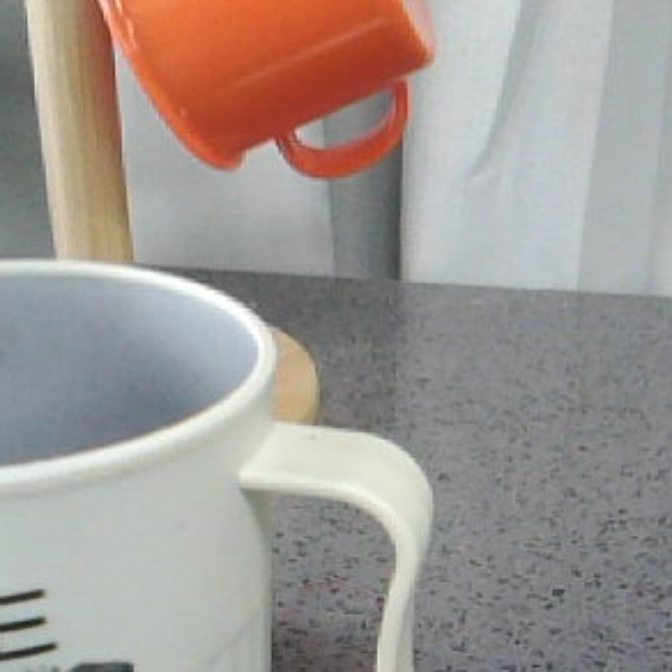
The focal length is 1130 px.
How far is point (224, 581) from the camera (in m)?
0.173
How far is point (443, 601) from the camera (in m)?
0.284
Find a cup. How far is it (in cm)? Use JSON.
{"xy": [249, 40], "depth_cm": 29.1}
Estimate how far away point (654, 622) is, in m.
0.281
